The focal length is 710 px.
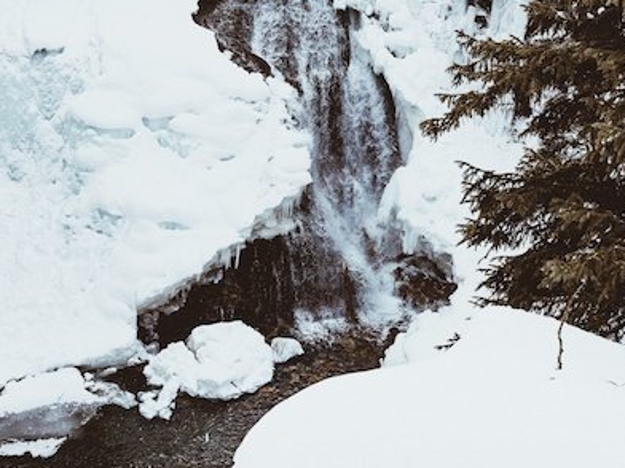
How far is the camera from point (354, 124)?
17753 millimetres

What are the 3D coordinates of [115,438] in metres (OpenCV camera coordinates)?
(-3.24, 3.36, 11.72)

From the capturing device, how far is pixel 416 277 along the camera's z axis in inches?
628

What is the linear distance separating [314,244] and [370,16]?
655 centimetres

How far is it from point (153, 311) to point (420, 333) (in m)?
5.31

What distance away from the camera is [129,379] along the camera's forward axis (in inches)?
515

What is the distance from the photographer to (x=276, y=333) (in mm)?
14696

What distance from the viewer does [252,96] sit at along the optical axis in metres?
15.7

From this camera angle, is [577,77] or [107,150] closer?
[577,77]

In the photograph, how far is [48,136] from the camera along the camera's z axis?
1541 centimetres

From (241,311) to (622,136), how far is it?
10500 mm

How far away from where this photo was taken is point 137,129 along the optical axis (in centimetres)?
1509

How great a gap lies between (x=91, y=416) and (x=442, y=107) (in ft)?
34.9

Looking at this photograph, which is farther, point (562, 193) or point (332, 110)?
point (332, 110)

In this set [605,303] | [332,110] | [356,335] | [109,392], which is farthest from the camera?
[332,110]

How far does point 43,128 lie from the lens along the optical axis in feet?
50.8

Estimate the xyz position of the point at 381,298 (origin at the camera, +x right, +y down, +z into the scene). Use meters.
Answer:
(1.51, 1.42, 15.91)

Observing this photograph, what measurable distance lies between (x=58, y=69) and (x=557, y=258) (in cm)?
1316

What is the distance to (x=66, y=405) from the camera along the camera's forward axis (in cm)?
1226

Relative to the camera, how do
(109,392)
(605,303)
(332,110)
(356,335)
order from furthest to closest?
1. (332,110)
2. (356,335)
3. (109,392)
4. (605,303)

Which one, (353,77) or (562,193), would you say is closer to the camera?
(562,193)

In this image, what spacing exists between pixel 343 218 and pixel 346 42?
4.76 metres

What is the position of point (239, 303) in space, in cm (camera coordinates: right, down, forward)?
(-151, 143, 1477)
